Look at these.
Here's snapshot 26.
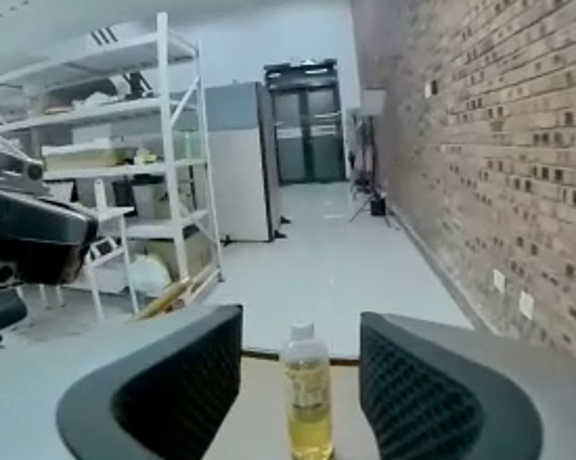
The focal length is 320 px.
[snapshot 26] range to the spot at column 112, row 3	2.32 m
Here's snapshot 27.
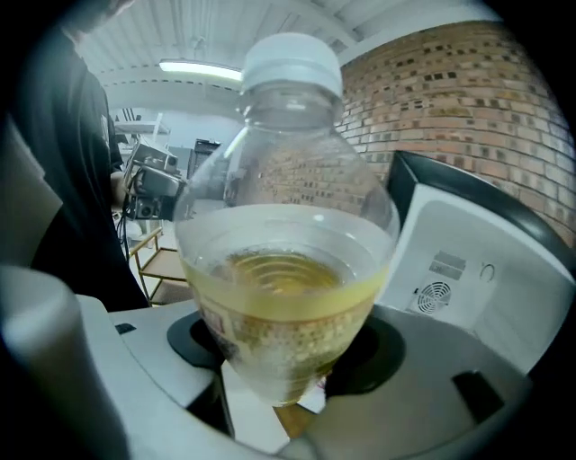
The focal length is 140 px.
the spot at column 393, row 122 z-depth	0.51 m
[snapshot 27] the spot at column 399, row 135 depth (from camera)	0.50 m
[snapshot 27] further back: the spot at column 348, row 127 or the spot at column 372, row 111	the spot at column 348, row 127
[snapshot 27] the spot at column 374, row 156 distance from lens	0.63 m
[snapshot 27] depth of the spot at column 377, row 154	0.62 m
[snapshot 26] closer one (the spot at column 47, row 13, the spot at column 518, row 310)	the spot at column 518, row 310
